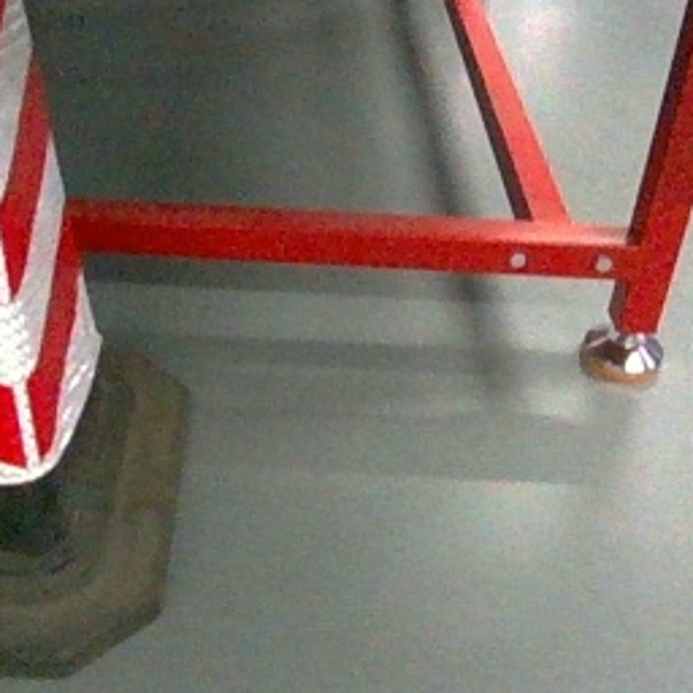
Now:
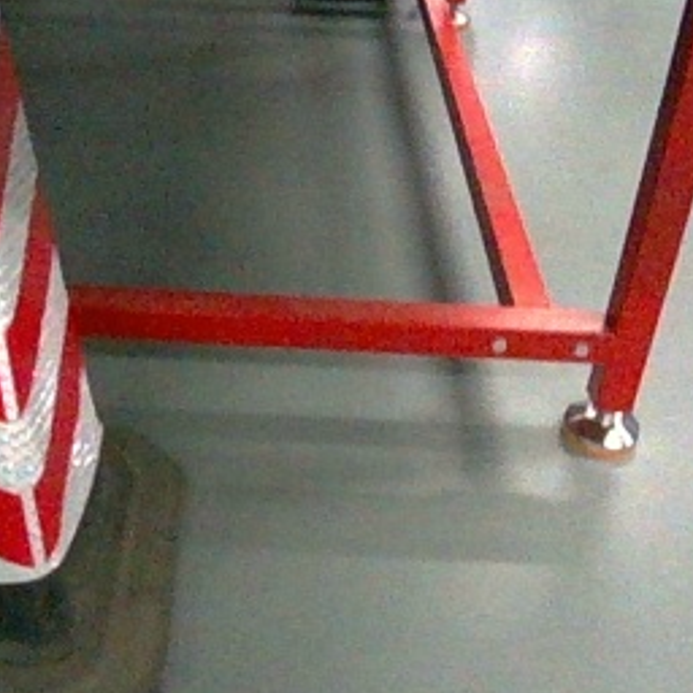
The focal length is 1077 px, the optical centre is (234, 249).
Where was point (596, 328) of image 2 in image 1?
[619, 242]
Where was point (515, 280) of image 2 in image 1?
[533, 196]
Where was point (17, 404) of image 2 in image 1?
[9, 287]
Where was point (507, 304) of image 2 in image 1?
[525, 219]
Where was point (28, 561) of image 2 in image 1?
[20, 461]
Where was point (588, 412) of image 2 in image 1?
[610, 335]
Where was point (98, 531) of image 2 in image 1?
[96, 443]
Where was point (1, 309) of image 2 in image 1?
out of view
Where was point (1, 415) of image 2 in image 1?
out of view
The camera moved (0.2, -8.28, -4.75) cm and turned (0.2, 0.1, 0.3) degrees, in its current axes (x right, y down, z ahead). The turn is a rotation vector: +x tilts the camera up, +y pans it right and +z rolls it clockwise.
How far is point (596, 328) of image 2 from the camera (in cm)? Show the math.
In image 1: (619, 242)
Lens distortion: small
Corrected for the turn = (619, 242) rotated by (-0.2, -0.1, -0.3) degrees = (617, 244)
Parallax in y = 244 - 328 = -84 px
Pixels from centre = 244 - 249 = -5 px
Depth = (focal length * move down - pixels from centre * move ahead) / parallax = (1077 * (-8.28) - (-5) * (-4.75)) / (-84) = (-8917.56 - 23.75) / (-84) = -8941.31 / (-84) = 106.4 cm
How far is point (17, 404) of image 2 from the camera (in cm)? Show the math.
In image 1: (9, 287)
Lens distortion: small
Corrected for the turn = (9, 287) rotated by (-0.2, -0.1, -0.3) degrees = (7, 292)
Parallax in y = 292 - 404 = -112 px
Pixels from centre = 292 - 249 = 43 px
Depth = (focal length * move down - pixels from centre * move ahead) / parallax = (1077 * (-8.28) - 43 * (-4.75)) / (-112) = (-8917.56 - (-204.25)) / (-112) = -8713.31 / (-112) = 77.8 cm
